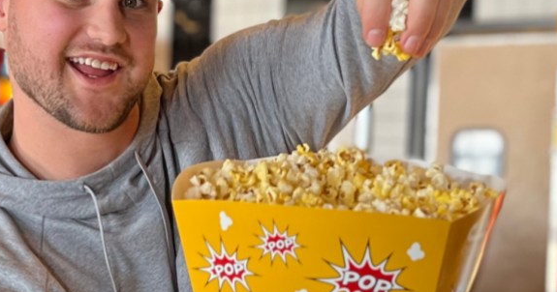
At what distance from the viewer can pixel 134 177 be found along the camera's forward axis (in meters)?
1.25

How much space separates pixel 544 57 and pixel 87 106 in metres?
3.21

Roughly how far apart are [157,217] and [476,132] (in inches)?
125

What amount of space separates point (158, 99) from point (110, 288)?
279mm

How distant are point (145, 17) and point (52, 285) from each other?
0.35m

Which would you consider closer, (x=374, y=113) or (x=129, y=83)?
(x=129, y=83)

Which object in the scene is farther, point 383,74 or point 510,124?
point 510,124

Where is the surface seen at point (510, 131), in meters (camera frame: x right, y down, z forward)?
(0.96, -0.06, 4.14)

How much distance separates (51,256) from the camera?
3.96ft

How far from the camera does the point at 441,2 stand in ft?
2.94

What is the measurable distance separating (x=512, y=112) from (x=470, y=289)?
3.36 m

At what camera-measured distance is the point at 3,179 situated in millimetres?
1243

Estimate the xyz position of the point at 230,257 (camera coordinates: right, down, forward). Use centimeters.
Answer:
(-4, 10, 85)

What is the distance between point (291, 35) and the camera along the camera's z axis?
4.20 feet

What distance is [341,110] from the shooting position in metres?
1.24

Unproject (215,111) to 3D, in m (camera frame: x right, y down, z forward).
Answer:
(-0.08, -0.05, 1.33)

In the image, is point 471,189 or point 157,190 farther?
point 157,190

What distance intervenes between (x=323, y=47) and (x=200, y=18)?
15.3 feet

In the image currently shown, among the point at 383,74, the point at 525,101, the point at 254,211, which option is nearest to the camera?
the point at 254,211

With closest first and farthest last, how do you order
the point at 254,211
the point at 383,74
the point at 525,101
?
1. the point at 254,211
2. the point at 383,74
3. the point at 525,101

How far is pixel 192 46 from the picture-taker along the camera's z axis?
18.9ft

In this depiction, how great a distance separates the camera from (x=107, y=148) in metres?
1.28

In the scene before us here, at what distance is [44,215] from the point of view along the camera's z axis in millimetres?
1224
